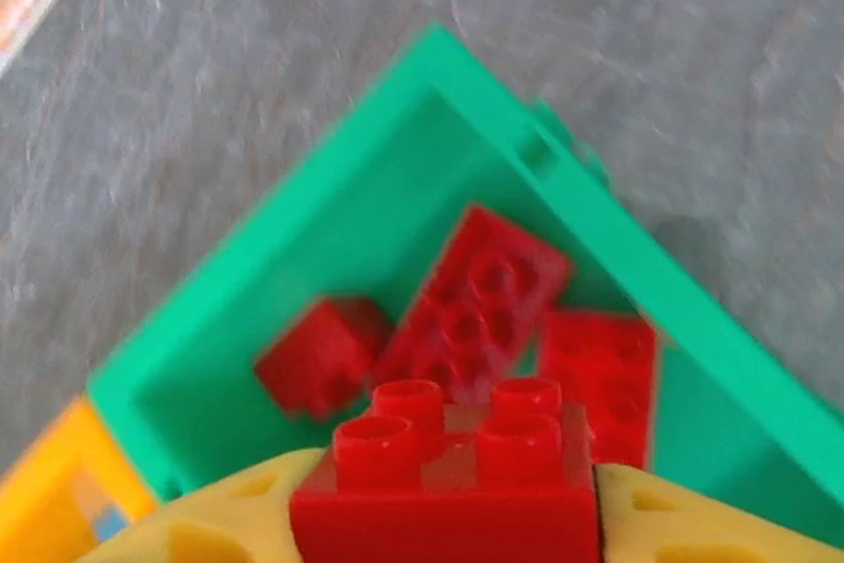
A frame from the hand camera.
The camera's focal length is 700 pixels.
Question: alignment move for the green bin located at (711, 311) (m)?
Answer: 0.043 m to the right and 0.005 m up in the gripper's frame.

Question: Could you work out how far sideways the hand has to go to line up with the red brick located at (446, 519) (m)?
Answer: For the red brick located at (446, 519): 0.003 m to the left.

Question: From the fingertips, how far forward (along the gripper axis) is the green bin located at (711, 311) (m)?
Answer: 0.039 m from the fingertips.

